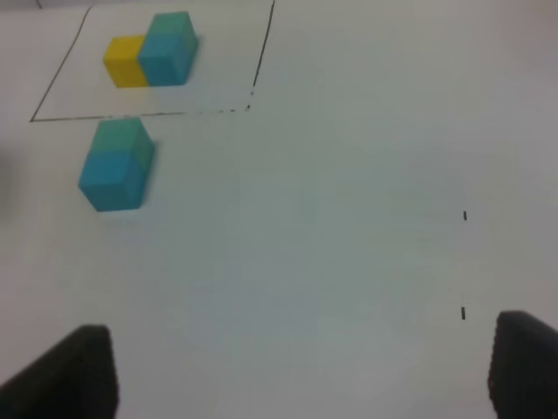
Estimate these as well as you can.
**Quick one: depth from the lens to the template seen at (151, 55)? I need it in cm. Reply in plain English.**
In camera coordinates, the template seen at (151, 55) has a depth of 57.0 cm.

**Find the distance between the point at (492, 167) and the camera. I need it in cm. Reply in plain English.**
The range from the camera to the point at (492, 167) is 46.0 cm.

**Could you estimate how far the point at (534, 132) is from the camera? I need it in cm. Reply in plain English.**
The camera is separated from the point at (534, 132) by 47.7 cm.

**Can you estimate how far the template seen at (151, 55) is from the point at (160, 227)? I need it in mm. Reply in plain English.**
The straight-line distance between the point at (160, 227) and the template seen at (151, 55) is 206 mm.

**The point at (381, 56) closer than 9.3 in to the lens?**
no

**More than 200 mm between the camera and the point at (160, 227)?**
yes

